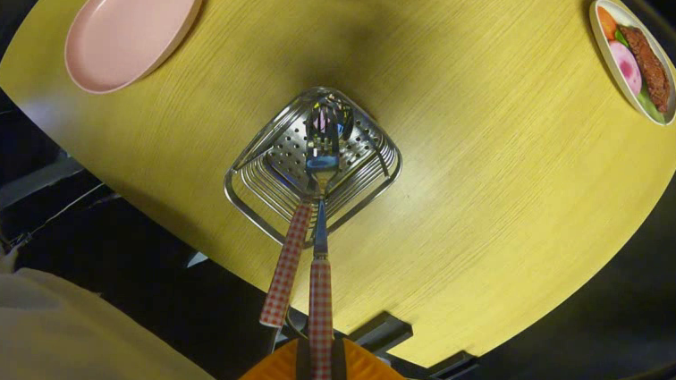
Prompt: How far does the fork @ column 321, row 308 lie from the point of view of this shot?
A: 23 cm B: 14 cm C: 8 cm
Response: B

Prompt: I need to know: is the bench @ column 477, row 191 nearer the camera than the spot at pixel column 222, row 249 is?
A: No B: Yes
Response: B

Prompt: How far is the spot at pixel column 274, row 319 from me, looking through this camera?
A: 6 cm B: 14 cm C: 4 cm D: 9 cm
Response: B

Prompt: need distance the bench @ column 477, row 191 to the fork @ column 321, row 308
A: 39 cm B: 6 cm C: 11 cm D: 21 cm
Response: D

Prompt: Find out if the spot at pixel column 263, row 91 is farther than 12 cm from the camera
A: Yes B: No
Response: A

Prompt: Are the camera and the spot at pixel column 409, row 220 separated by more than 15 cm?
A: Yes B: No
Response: A

